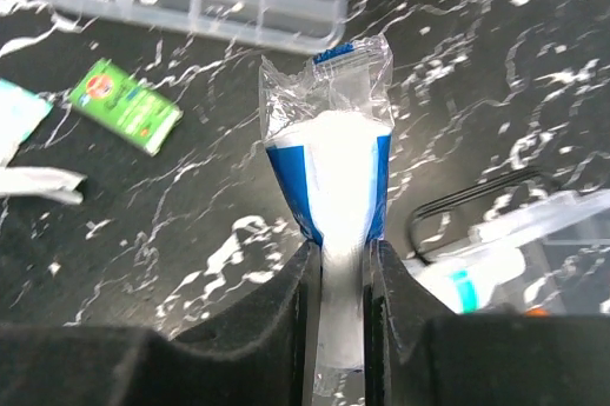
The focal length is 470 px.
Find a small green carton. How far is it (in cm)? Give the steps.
Position in the image: (128, 108)
Edge pixels: (83, 78), (166, 134)
Apparent size = √((166 − 83)² + (134 − 78)²) = 100 px
Actual size ≈ 6.1 cm
Depth = focal length × actual size / apparent size = 470 × 6.1 / 100 = 28.7 cm
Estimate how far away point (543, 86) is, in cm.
39.4
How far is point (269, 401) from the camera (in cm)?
5.5
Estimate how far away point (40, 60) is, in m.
0.30
